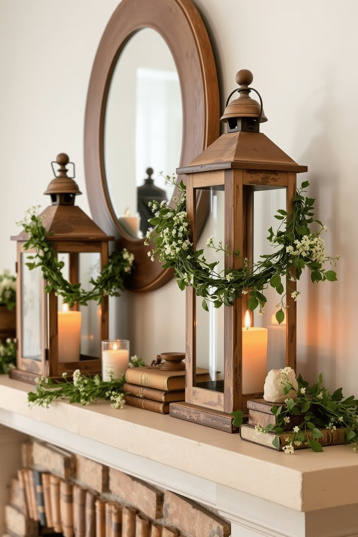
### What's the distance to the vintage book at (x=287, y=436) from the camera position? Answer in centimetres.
167.8 cm

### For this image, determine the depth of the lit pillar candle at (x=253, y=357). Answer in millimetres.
1846 mm

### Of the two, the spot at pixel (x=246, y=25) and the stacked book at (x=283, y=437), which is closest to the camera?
the stacked book at (x=283, y=437)

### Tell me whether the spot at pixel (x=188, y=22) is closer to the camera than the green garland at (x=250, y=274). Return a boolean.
false

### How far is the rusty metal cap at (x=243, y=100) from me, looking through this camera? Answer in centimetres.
187.3 cm

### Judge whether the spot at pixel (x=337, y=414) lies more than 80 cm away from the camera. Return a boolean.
true

